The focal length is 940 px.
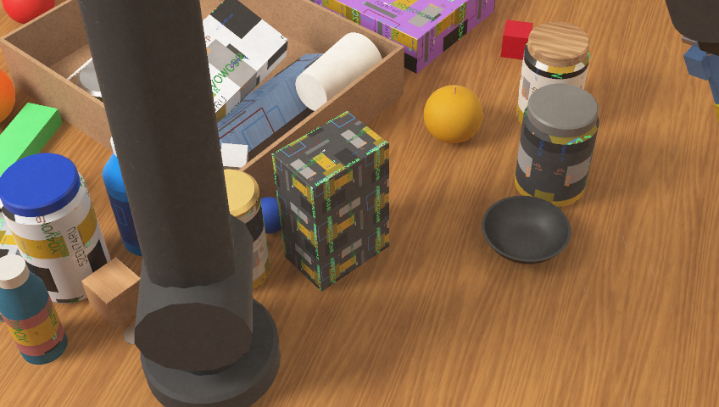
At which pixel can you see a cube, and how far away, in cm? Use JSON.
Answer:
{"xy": [113, 292], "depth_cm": 92.7}

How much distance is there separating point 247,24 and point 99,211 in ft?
0.90

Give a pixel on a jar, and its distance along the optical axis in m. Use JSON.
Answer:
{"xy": [53, 223], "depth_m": 0.882}

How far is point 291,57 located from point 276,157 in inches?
14.83

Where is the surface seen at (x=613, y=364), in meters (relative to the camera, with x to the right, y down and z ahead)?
(0.244, 0.154, 0.907)

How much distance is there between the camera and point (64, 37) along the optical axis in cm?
123.4

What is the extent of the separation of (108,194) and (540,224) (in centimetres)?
45.7

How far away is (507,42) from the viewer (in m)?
1.22

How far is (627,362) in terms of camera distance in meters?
0.91

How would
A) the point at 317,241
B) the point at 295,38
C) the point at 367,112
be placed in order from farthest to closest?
the point at 295,38 → the point at 367,112 → the point at 317,241

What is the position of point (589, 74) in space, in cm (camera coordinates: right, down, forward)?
(29.4, -16.5, 120.7)

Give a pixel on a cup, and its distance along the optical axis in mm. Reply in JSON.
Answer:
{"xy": [337, 69], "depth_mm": 1103}

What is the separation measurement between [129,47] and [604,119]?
708 millimetres

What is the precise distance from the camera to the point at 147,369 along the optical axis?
0.87 metres

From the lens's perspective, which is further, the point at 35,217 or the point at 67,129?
the point at 67,129

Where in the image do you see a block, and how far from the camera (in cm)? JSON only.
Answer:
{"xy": [27, 133], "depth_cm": 111.9}

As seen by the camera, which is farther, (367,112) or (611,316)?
(367,112)

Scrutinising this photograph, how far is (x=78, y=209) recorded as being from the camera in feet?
2.94

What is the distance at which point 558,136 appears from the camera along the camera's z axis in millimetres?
969

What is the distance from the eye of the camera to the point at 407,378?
0.90m

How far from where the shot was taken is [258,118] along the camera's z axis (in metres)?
1.10
